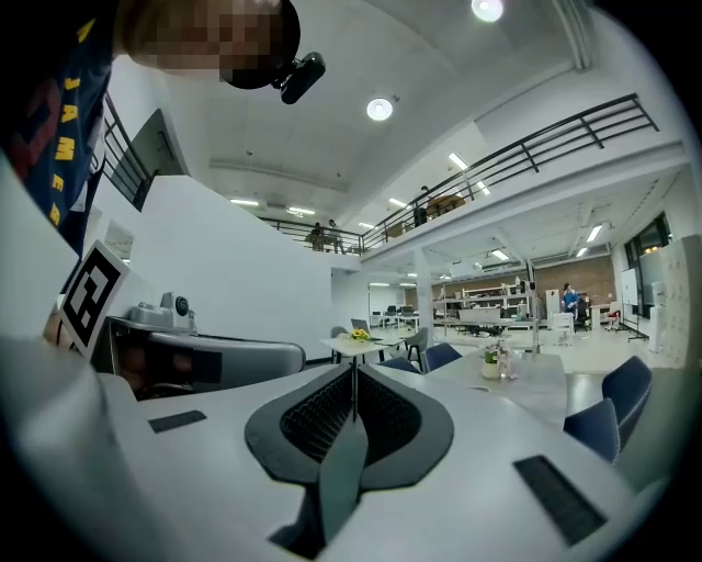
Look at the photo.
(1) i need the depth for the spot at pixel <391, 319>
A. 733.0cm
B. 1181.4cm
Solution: A
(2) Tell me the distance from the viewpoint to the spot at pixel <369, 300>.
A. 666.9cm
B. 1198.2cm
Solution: A
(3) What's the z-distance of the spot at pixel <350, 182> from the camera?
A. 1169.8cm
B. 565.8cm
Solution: B
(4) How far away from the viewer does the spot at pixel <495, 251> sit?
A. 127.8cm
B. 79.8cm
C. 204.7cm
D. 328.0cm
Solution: D
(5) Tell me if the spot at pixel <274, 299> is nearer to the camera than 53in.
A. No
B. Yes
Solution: A
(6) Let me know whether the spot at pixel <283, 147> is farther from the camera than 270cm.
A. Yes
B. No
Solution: A
